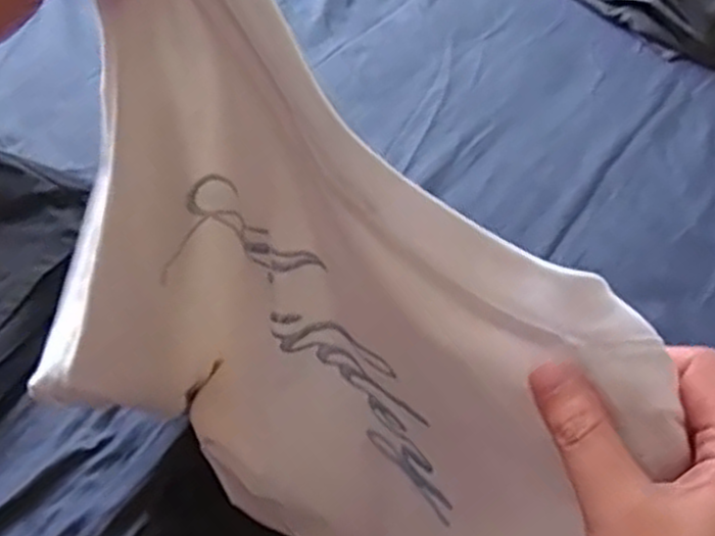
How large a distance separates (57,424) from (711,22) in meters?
0.775

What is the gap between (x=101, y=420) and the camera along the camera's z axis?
63.4cm

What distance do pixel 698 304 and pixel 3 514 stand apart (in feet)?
1.936

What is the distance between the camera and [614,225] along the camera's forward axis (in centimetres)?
75.3

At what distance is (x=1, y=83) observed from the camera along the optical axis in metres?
0.855

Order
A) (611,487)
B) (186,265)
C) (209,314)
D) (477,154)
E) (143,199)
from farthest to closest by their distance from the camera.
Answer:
1. (477,154)
2. (209,314)
3. (186,265)
4. (143,199)
5. (611,487)

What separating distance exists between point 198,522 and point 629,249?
44.9 cm

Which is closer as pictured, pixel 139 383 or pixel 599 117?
pixel 139 383

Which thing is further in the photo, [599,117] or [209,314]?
[599,117]

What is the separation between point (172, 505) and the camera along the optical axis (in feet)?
1.853

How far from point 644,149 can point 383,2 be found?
34.5cm

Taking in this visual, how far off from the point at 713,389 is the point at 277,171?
7.95 inches

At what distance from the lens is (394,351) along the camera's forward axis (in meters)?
0.448

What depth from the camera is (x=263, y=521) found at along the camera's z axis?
0.562 meters

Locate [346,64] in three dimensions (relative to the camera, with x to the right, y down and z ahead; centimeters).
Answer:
(-1.2, -21.9, 88.2)

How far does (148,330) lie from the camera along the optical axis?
0.490 metres

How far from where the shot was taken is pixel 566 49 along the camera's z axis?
0.899 m

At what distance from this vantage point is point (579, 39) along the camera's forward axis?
909 mm

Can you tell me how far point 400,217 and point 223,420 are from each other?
0.285m

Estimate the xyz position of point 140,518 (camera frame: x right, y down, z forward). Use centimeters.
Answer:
(-15.9, 18.3, 57.6)

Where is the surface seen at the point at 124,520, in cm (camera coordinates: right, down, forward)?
(-17.1, 18.5, 57.6)

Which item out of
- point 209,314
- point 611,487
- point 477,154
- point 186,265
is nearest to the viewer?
point 611,487

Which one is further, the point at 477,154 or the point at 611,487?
the point at 477,154
